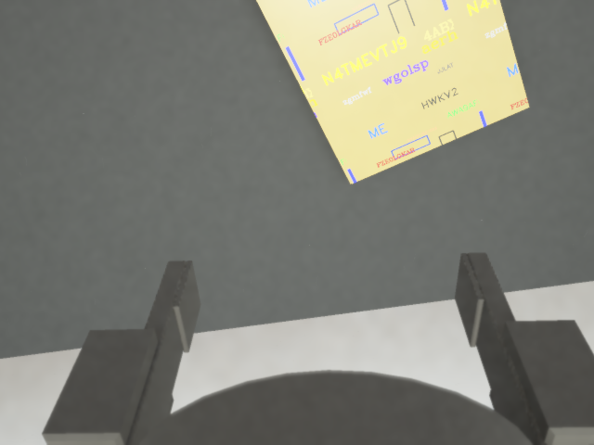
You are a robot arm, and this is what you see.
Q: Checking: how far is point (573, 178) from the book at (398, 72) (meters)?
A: About 0.198 m.
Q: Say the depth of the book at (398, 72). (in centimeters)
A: About 42.7 cm.
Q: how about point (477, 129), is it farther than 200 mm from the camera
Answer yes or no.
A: Yes.
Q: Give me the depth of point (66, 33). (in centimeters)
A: About 41.7 cm.
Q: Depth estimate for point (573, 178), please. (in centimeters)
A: About 49.4 cm.
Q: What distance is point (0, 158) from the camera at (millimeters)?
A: About 474 mm.
